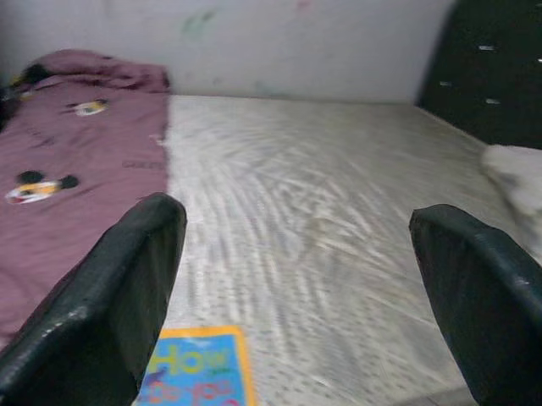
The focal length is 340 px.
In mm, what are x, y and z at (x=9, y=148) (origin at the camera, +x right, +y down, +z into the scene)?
(-631, -122, 825)

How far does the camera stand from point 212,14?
126.5 centimetres

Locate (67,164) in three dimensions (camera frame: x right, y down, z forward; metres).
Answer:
(-0.481, -0.082, 0.806)

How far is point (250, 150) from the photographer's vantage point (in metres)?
1.02

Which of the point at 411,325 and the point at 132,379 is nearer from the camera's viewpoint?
the point at 132,379

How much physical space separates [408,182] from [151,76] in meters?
0.95

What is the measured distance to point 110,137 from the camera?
3.042ft

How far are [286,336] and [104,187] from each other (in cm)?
51.2

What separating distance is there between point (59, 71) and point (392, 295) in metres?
1.23

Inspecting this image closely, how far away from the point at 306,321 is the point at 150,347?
0.50 m

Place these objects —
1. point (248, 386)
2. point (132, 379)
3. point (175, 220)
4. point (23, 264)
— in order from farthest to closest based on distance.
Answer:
point (23, 264) > point (248, 386) > point (175, 220) > point (132, 379)

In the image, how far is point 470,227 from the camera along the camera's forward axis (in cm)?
7.8

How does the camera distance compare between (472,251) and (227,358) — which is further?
(227,358)

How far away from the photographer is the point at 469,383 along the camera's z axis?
0.246 feet

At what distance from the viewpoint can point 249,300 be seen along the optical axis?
567 mm

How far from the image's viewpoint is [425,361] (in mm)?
519

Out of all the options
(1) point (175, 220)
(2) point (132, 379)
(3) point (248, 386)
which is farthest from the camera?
(3) point (248, 386)

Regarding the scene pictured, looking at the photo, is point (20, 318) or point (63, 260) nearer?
point (20, 318)

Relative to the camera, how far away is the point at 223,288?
58.2 cm

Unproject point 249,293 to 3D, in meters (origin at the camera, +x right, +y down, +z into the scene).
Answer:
(-0.037, 0.160, 0.581)

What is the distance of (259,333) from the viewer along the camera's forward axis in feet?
1.70

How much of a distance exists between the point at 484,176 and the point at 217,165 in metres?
0.85

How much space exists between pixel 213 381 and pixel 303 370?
125 mm
